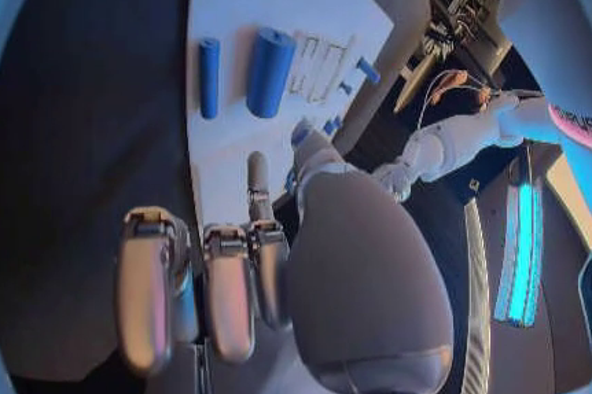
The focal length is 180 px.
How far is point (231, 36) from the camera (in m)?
0.111
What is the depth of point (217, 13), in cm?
9.0
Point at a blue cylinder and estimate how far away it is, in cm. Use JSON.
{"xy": [272, 48], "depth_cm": 11.5}
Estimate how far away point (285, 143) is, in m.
0.293
